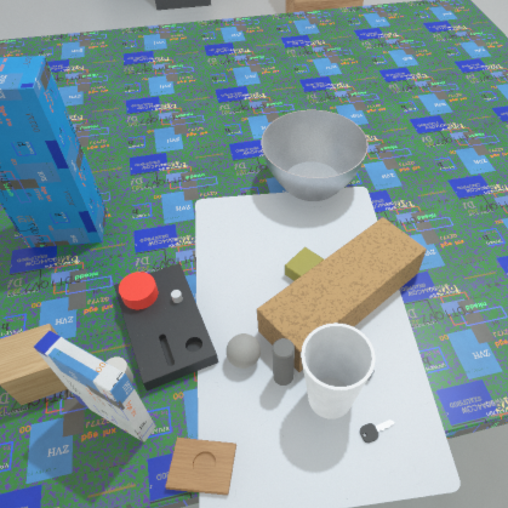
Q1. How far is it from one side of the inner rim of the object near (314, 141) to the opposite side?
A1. 0.151m.

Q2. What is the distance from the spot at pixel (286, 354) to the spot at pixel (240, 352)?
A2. 0.064m.

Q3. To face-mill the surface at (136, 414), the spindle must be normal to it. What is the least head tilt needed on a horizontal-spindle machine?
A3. 0°.

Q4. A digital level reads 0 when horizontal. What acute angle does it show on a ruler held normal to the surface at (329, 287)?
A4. 90°.

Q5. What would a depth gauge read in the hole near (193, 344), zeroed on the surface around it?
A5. 0.011m.

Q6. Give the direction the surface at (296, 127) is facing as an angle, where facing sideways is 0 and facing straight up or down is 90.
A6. 18°.

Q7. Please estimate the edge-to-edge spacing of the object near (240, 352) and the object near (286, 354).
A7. 0.020m.

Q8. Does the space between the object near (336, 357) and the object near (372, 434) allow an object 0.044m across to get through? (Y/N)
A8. N.

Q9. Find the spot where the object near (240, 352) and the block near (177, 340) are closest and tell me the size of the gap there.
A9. 0.010m.

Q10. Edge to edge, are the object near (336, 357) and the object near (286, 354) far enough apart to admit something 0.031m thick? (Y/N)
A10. N.

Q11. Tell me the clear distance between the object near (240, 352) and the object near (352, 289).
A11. 0.016m.

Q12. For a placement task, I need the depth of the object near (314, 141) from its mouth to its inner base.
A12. 0.075m.

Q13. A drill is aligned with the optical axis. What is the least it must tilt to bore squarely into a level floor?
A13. 39°.

